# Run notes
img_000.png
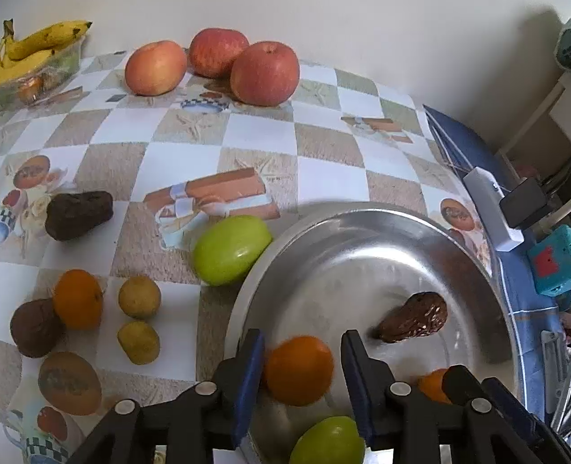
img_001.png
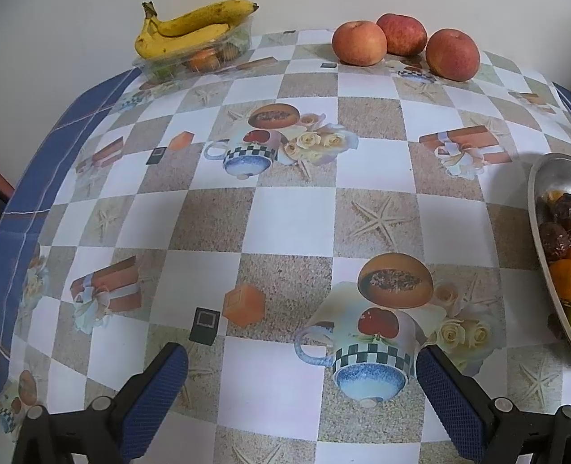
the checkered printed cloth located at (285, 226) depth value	20.6 cm
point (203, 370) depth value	16.1 cm
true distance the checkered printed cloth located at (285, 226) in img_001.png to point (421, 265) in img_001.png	10.3 cm
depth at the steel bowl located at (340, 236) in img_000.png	19.1 cm
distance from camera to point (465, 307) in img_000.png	19.8 cm
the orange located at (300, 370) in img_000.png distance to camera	11.8 cm
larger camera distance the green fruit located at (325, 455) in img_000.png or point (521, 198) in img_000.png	point (521, 198) in img_000.png
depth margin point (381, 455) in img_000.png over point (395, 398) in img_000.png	6.5 cm
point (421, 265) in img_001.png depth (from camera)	17.5 cm
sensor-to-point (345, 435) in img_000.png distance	11.0 cm
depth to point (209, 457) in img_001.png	13.0 cm
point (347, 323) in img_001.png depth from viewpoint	16.4 cm
